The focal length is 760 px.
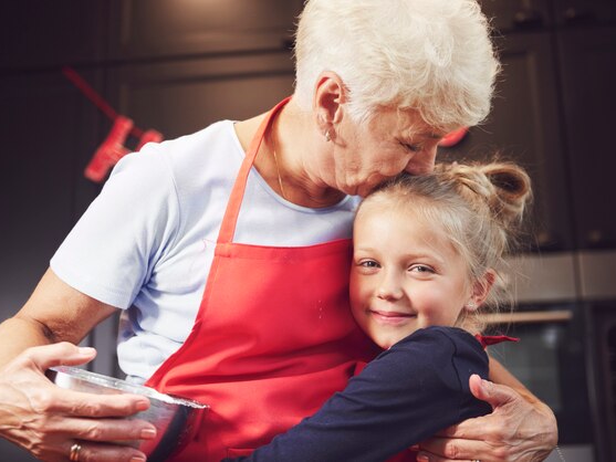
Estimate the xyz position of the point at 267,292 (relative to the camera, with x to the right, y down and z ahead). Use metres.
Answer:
(-0.06, 0.09, 1.05)

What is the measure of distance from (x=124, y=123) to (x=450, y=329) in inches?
64.0

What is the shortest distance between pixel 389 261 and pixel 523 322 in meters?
1.15

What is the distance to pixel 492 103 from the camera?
2296 millimetres

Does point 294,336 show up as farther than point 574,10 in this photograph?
No

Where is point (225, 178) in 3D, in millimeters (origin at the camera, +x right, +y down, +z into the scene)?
(-119, -76, 1087)

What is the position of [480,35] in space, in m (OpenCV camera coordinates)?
(0.25, -0.28, 1.08)

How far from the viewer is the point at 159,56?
2416 mm

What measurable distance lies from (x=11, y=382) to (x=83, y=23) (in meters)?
1.90

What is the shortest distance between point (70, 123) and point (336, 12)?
1.57m

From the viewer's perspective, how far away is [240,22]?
2424mm

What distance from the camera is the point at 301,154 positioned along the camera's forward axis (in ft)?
3.76

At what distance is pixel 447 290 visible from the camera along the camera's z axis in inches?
43.3

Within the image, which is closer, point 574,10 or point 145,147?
point 145,147

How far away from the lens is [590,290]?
2110mm

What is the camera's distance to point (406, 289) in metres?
1.08

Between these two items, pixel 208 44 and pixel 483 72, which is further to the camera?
pixel 208 44

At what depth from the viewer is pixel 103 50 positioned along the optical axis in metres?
2.44

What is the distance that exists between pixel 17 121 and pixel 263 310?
5.64 feet

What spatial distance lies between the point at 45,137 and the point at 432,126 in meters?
1.72

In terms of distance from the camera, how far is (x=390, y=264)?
108 centimetres
